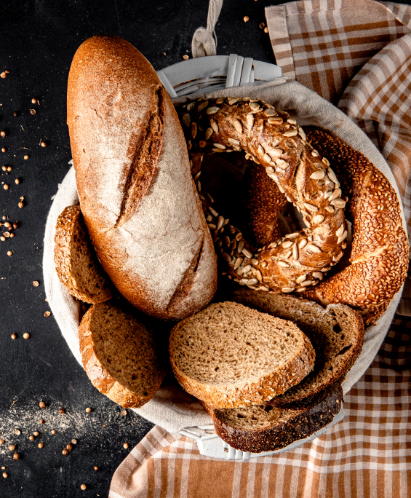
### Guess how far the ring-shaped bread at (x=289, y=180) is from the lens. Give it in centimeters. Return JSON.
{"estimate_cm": 49.7}

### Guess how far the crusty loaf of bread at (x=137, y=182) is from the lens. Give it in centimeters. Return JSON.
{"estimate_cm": 45.6}

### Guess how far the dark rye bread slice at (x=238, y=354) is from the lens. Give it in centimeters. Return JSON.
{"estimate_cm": 51.4}

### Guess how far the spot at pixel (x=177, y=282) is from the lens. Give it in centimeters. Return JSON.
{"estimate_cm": 50.5}

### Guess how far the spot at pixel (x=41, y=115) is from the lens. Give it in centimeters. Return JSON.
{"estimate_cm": 61.7}

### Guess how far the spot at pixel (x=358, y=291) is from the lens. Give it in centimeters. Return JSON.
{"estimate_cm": 51.8}

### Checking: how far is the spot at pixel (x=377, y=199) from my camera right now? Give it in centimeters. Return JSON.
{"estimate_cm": 50.5}

